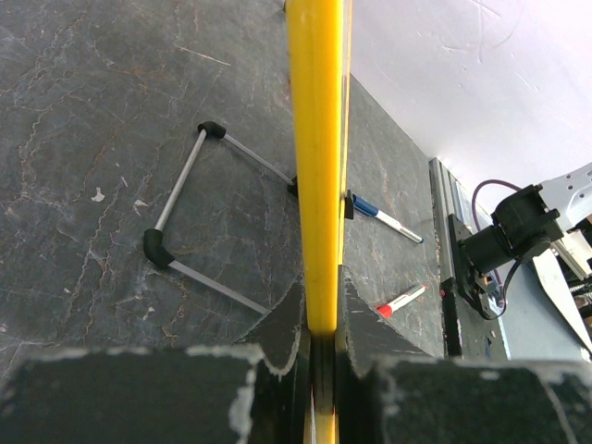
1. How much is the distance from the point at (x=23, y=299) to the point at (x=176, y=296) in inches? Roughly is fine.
3 inches
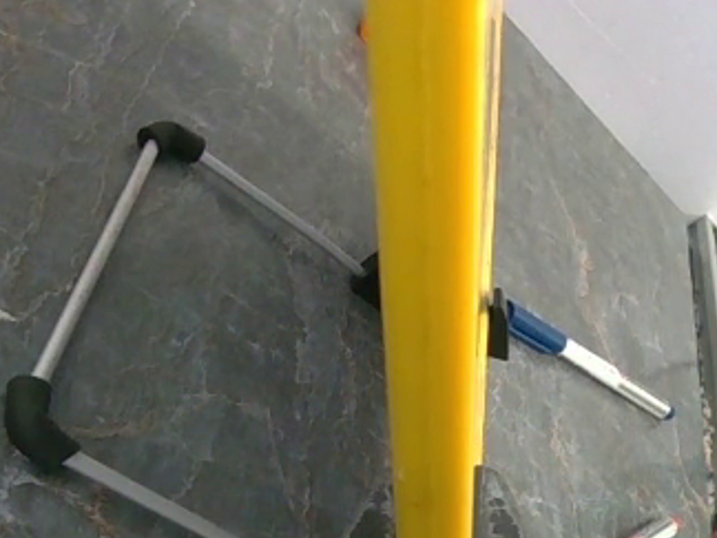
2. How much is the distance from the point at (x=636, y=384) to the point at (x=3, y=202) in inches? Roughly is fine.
14 inches
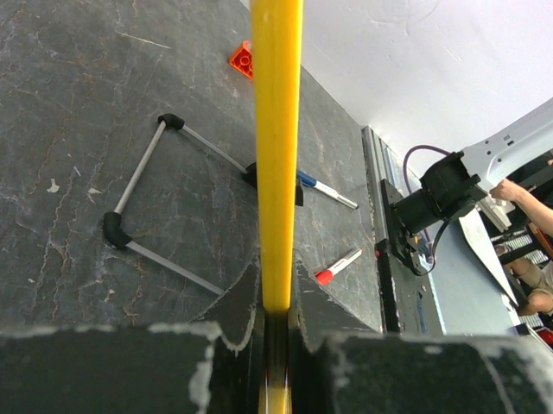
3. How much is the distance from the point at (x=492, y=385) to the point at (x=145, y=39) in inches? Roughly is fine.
18 inches
